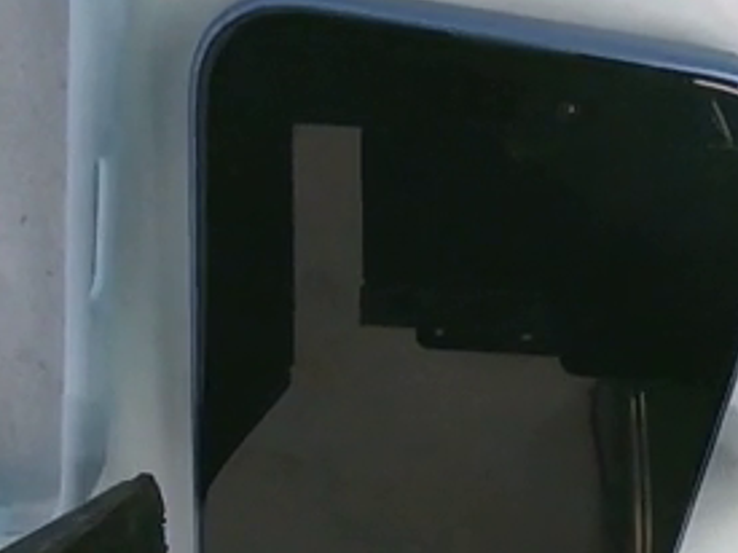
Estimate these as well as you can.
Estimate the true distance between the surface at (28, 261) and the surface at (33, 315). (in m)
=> Straight line: 0.008 metres.
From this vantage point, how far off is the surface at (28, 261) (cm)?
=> It's about 14.8 centimetres away.
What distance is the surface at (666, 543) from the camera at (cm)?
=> It's about 15.2 centimetres away.
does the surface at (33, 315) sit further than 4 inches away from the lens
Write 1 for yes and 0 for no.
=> 1
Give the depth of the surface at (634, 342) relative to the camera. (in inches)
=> 5.4 inches, roughly.
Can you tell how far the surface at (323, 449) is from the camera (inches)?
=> Roughly 6.0 inches from the viewpoint.
